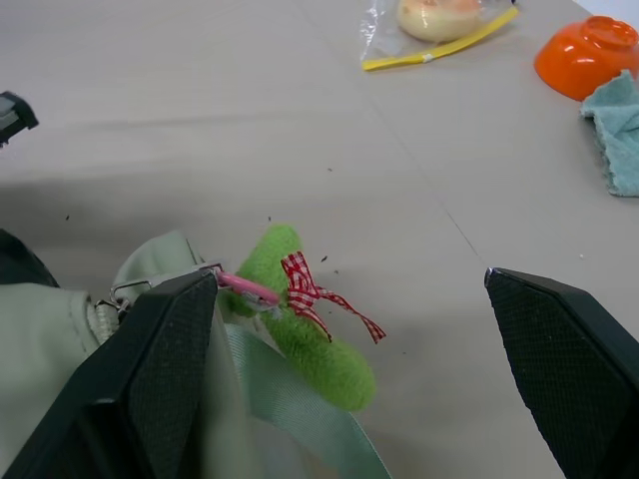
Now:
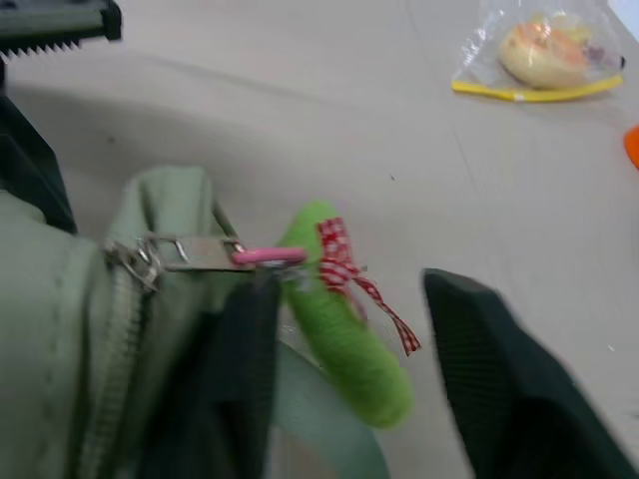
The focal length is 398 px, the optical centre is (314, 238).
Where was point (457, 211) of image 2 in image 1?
[396, 180]
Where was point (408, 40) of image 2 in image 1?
[312, 37]
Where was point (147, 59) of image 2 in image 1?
[77, 135]
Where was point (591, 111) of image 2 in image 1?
[498, 47]
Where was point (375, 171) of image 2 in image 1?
[312, 168]
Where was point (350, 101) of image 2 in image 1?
[273, 112]
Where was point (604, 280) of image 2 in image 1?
[545, 199]
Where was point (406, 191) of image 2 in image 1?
[345, 177]
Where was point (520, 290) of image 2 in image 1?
[471, 233]
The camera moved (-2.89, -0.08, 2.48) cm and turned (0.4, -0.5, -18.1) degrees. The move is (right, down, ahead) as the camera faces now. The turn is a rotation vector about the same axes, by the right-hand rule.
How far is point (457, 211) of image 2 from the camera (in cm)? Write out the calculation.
In image 1: (396, 180)
Lens distortion: small
Without the rotation = (396, 180) rotated by (-0.4, 0.5, 18.1) degrees = (413, 212)
Disparity in x = 413 - 457 = -44 px
Pixels from centre = 413 - 314 = 99 px
Depth = (focal length × move right - pixels from centre × move ahead) / disparity = (398 × (-2.89) - 99 × 2.48) / (-44) = (-1150.22 - 245.52) / (-44) = -1395.74 / (-44) = 31.7 cm
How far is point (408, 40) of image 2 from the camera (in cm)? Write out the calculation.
In image 1: (312, 37)
Lens distortion: small
Without the rotation = (312, 37) rotated by (-0.4, 0.5, 18.1) degrees = (377, 50)
Disparity in x = 377 - 408 = -31 px
Pixels from centre = 377 - 314 = 63 px
Depth = (focal length × move right - pixels from centre × move ahead) / disparity = (398 × (-2.89) - 63 × 2.48) / (-31) = (-1150.22 - 156.24) / (-31) = -1306.46 / (-31) = 42.1 cm
